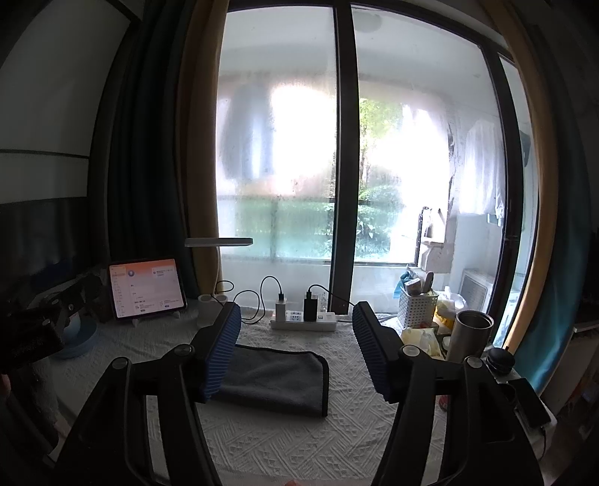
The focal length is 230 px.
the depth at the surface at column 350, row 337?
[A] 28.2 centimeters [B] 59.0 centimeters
[B]

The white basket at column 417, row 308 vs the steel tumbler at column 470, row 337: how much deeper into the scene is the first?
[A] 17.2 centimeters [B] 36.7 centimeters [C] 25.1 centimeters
[C]

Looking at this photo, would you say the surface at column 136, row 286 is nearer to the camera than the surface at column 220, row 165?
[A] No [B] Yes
[B]

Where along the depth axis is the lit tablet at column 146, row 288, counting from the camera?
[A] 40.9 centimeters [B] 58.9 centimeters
[B]

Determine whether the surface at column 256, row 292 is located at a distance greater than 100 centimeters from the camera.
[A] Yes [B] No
[B]

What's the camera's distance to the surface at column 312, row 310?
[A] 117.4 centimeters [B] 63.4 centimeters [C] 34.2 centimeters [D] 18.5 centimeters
[B]

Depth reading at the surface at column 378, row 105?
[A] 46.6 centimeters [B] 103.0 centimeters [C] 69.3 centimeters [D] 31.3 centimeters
[C]

